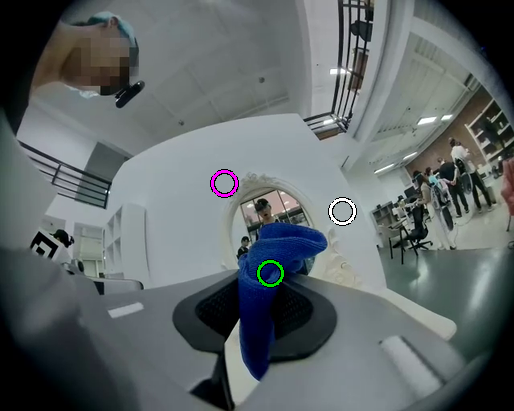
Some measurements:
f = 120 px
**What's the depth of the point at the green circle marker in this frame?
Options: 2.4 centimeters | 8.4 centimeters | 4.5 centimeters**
8.4 centimeters

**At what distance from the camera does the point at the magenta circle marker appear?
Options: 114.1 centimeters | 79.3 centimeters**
79.3 centimeters

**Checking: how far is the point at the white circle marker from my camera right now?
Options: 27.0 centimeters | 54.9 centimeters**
54.9 centimeters

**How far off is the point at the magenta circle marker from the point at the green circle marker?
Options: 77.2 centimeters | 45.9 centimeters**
77.2 centimeters

